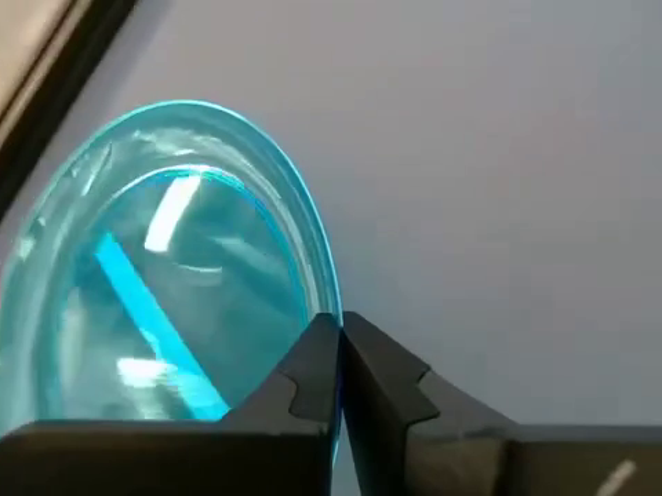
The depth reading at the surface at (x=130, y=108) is 21.4 centimetres.
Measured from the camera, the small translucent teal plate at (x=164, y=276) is 15.4 centimetres away.
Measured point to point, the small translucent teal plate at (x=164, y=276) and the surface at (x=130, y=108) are 10.8 centimetres apart.
